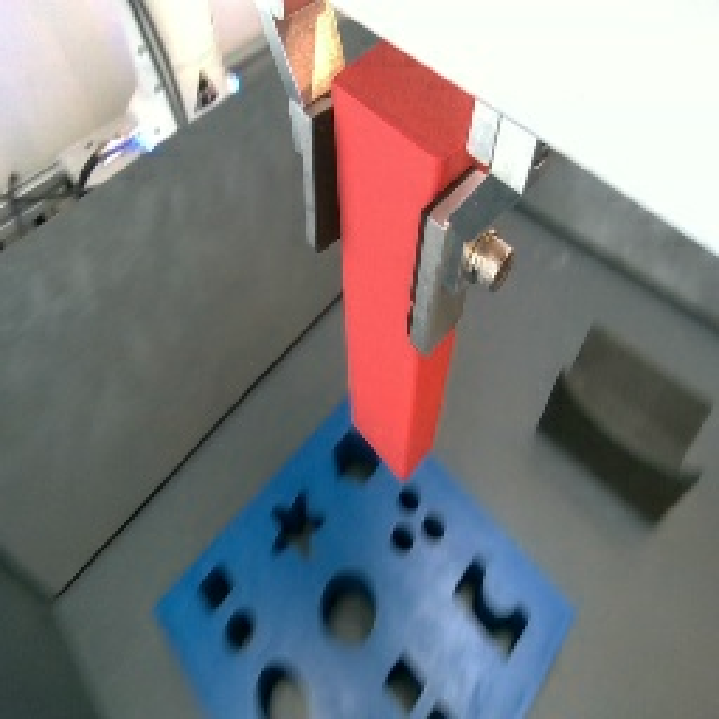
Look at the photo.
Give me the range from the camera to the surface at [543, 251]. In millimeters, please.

575 mm

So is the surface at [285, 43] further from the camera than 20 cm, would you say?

no

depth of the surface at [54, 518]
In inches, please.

15.4 in

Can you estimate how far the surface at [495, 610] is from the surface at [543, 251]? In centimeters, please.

37.9 cm

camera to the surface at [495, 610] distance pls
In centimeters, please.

32.8 cm

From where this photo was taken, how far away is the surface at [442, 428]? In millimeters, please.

459 mm

